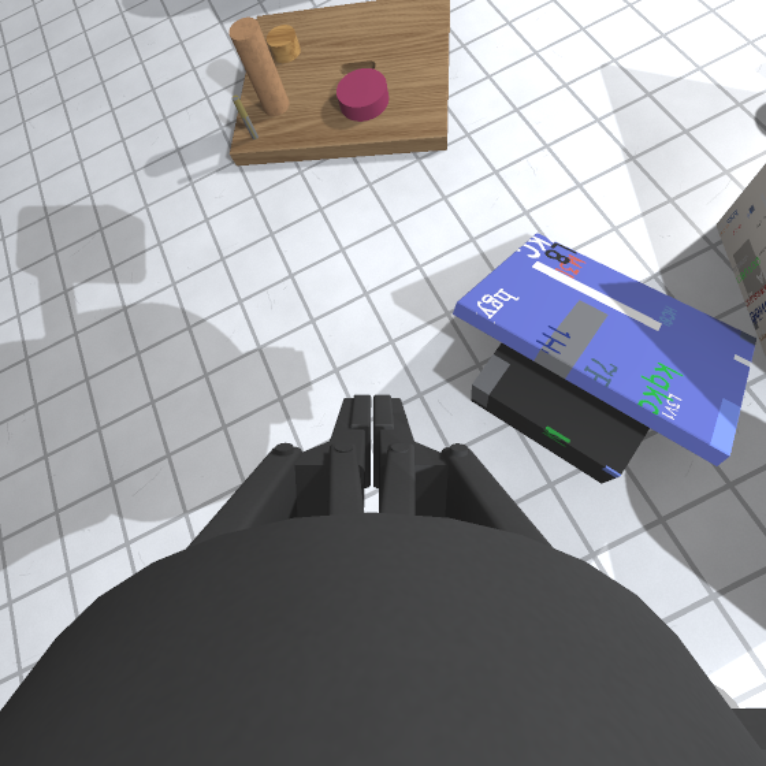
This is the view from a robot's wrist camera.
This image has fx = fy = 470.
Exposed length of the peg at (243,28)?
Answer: approximately 5 cm
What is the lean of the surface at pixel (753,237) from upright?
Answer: approximately 0°
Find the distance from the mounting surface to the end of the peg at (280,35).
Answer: approximately 1 cm
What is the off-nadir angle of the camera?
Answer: approximately 20°
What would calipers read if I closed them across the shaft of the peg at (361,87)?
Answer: approximately 3 cm
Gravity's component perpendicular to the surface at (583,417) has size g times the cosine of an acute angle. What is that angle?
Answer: approximately 0°
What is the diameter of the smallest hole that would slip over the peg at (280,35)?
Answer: approximately 2 cm
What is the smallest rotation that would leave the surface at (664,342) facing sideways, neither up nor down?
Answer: approximately 60°
